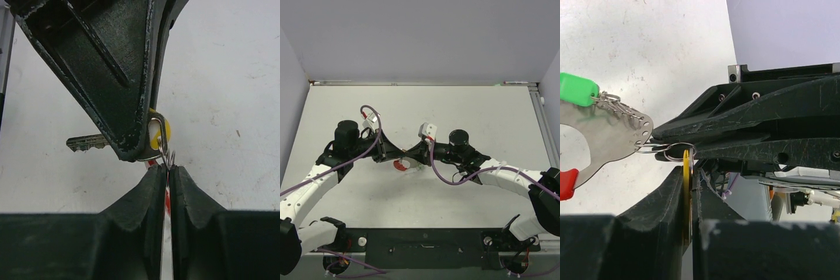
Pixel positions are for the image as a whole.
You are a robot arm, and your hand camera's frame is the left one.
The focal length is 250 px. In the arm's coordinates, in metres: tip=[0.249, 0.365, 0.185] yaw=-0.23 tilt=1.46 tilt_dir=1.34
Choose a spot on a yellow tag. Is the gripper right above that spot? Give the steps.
Yellow tag: pixel (168, 129)
Spot straight below the gripper: (167, 170)
Offset right in the image ≈ 0.000 m
Offset up in the image ≈ 0.009 m
Image right, in the arm's axes = (cos(yaw), sin(yaw)) = (cos(-0.23), sin(-0.23)) = (0.974, -0.228)
Image up, in the arm's axes = (-sin(yaw), cos(yaw)) = (0.228, 0.974)
Move = offset right × image right + offset up × image up = 0.000 × (0.974, -0.228) + 0.009 × (0.228, 0.974) = (0.002, 0.009) m
Goal = tip + move = (0.249, 0.365) + (0.002, 0.009) = (0.251, 0.374) m
Distance to move = √(0.002² + 0.009²) = 0.009 m
Lined up (within 0.02 m)? 0.009 < 0.02, so yes
